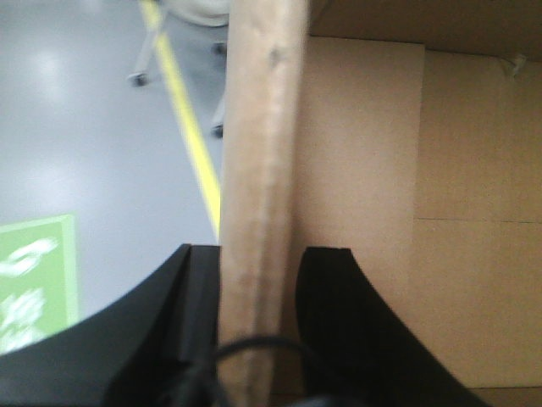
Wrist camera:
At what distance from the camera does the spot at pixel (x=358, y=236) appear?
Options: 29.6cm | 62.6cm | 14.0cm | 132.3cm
29.6cm
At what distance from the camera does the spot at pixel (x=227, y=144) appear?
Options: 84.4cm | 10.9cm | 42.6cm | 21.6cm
10.9cm
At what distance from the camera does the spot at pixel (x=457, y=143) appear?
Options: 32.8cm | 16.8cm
32.8cm
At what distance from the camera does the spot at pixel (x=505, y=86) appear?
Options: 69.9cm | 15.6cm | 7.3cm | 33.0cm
33.0cm
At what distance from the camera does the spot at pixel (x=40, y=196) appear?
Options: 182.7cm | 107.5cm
107.5cm
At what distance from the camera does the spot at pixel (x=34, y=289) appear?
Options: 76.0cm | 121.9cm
121.9cm
